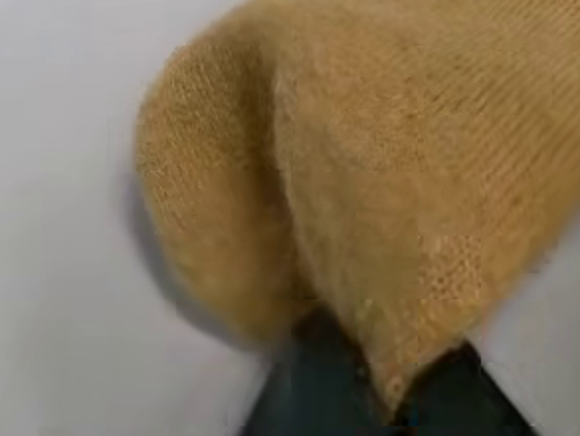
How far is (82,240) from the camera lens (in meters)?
0.111

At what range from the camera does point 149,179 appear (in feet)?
0.354

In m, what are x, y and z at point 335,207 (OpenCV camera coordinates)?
(0.005, -0.001, 0.083)

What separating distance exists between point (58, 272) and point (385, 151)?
5.3cm

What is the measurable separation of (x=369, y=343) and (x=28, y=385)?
5.2 centimetres

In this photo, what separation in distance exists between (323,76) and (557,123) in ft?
0.085

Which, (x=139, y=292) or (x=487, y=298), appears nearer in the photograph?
(x=487, y=298)

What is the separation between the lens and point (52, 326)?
0.348ft

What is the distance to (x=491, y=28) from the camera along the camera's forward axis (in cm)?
9.3

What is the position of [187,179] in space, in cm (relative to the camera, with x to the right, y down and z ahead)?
(-1.4, -0.5, 10.4)

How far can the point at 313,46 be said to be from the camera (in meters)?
0.091

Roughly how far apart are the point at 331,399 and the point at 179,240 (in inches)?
1.69

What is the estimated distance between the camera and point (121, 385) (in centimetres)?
9.7

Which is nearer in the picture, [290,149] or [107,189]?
[290,149]

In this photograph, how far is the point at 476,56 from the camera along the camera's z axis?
3.49 inches

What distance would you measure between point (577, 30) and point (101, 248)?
67 mm

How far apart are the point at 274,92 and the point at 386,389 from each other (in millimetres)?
39

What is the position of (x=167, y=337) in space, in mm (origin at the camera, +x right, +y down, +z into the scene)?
(-15, 15, 97)

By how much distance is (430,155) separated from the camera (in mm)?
83

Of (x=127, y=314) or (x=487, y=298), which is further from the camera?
(x=127, y=314)

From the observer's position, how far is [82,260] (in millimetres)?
109
